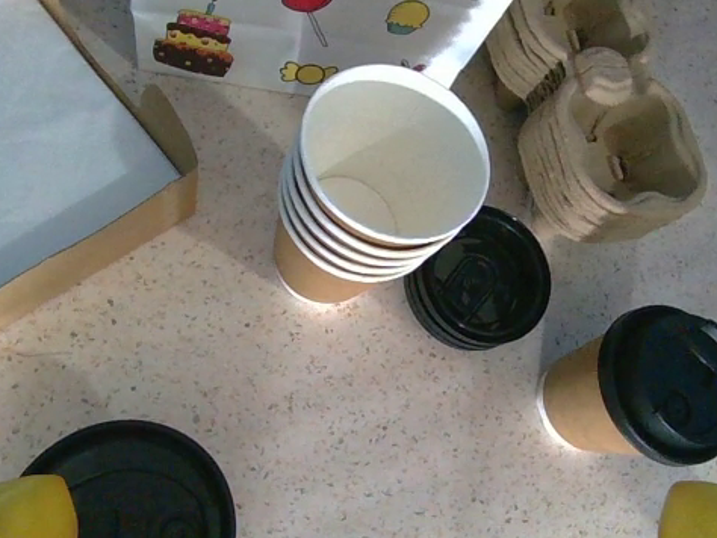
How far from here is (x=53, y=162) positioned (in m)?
0.340

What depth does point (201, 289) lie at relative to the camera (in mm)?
358

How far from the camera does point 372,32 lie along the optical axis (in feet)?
1.217

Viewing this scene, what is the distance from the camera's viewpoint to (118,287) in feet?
1.129

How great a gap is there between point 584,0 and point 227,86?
27.5 cm

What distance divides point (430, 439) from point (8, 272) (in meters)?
0.261

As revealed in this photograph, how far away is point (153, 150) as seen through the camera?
35.8 cm

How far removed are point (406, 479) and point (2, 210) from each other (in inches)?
10.96

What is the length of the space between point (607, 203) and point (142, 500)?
0.990 ft

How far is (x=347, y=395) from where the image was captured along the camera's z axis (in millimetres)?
361

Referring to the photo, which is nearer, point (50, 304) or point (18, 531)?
point (18, 531)

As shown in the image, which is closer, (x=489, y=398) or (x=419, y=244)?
(x=419, y=244)

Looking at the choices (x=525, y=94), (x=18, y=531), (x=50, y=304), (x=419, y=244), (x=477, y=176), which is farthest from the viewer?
(x=525, y=94)

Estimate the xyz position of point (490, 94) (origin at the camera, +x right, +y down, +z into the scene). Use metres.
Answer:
(0.106, -0.140, 0.479)

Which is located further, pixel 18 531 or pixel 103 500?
pixel 103 500

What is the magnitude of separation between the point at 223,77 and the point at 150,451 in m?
0.271

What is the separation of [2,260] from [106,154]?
8.4 centimetres

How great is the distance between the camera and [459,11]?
0.355 metres

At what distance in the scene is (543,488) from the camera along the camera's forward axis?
1.233 feet

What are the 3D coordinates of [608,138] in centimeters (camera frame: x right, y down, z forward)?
(18.3, -9.5, 43.3)

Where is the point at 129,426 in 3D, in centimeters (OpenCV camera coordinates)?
(-9.2, 6.3, 23.2)

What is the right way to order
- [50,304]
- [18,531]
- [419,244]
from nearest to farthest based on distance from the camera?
1. [18,531]
2. [419,244]
3. [50,304]

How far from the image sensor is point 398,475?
352 millimetres
